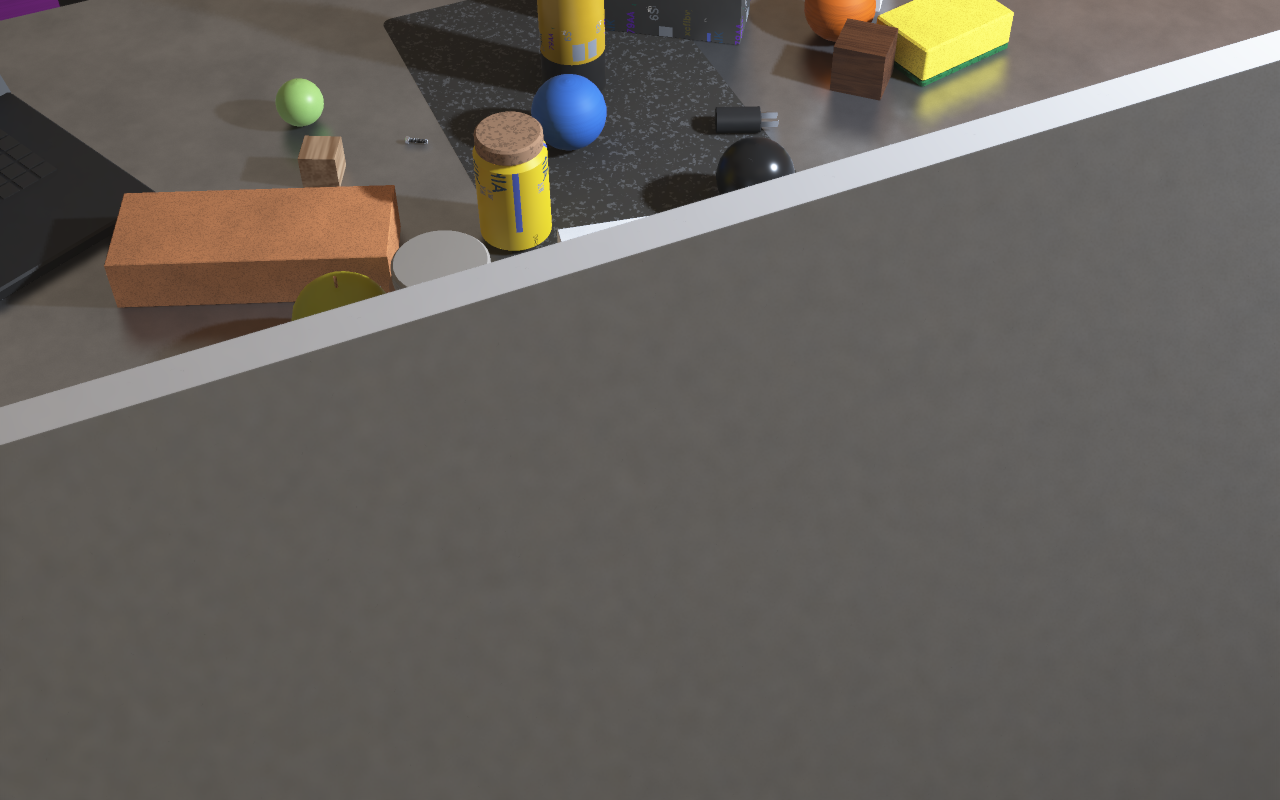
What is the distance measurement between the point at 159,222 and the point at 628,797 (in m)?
0.634

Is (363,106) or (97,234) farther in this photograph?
(363,106)

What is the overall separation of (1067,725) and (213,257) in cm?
75.0

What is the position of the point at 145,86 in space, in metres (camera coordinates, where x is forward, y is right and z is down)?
(1.534, -0.464, -0.294)

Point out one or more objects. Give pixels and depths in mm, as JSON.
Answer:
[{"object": "sponge", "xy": [946, 35], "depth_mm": 1510}, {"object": "block", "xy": [321, 161], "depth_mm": 1407}]

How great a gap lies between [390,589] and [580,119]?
2.395ft

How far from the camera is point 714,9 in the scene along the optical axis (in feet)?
5.079

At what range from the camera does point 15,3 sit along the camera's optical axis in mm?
2486

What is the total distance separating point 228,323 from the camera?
4.309 ft

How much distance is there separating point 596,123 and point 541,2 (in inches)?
4.88

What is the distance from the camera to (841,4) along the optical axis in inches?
60.15

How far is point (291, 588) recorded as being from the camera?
0.740m

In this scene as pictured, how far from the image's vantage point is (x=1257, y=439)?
1.028 m

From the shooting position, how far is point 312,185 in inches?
56.20

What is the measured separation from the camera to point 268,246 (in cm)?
130.7

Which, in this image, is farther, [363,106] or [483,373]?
[363,106]

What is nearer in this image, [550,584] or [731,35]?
[550,584]

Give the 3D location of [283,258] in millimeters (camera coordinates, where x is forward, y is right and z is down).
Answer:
(1297, -283, -112)
